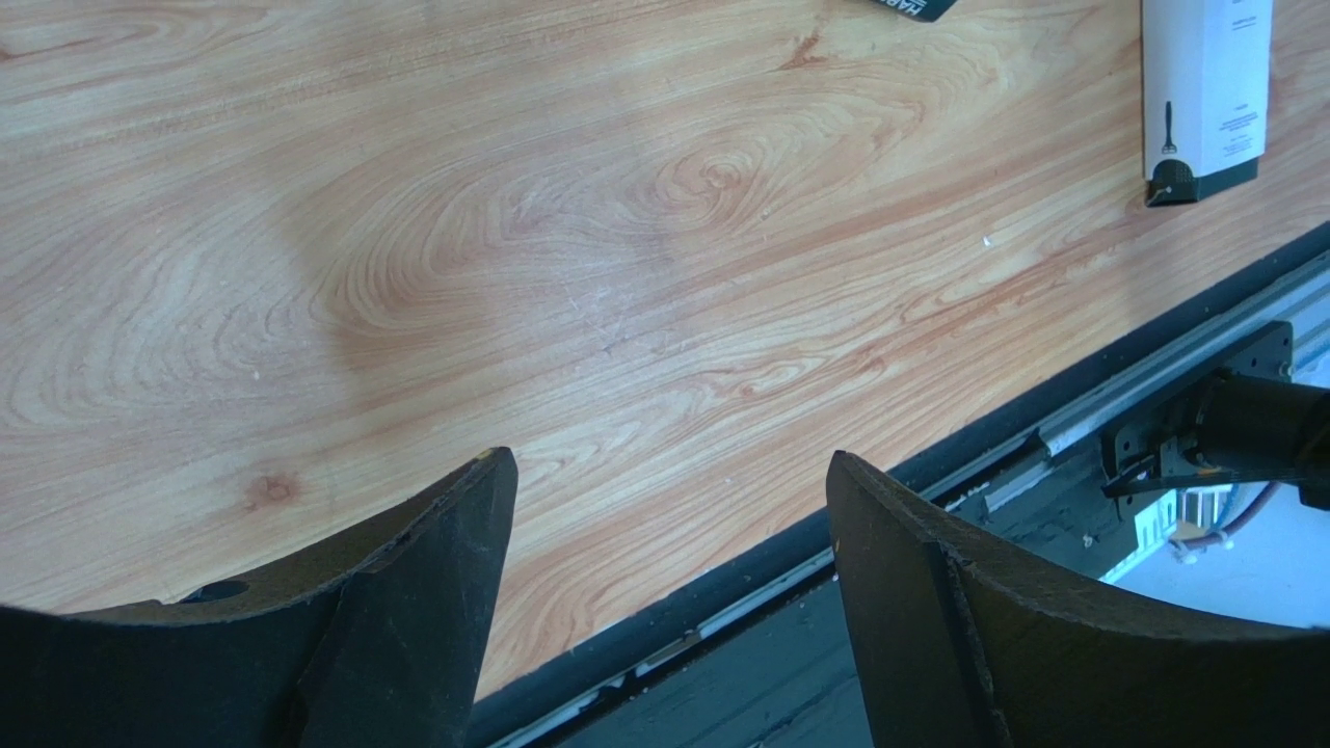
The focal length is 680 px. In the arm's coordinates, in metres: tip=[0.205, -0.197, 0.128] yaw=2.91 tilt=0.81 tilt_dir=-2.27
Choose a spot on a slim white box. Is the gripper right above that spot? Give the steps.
Slim white box: pixel (1202, 34)
Going straight down, the gripper lands at: (537, 378)
Offset right in the picture ≈ 0.336 m
Offset up in the picture ≈ 0.162 m
Picture right, in the arm's axes = (cos(yaw), sin(yaw)) = (cos(2.91), sin(2.91)) = (-0.973, 0.230)
Picture up, in the arm's axes = (-sin(yaw), cos(yaw)) = (-0.230, -0.973)
Move = offset right × picture right + offset up × picture up = 0.336 × (-0.973, 0.230) + 0.162 × (-0.230, -0.973) = (-0.364, -0.080) m
New position = tip + move = (0.205, -0.197) + (-0.364, -0.080) = (-0.159, -0.277) m
Length of the move = √((-0.364)² + (-0.080)²) = 0.373 m
Lined up (within 0.02 m)? 0.373 ≥ 0.02, so no
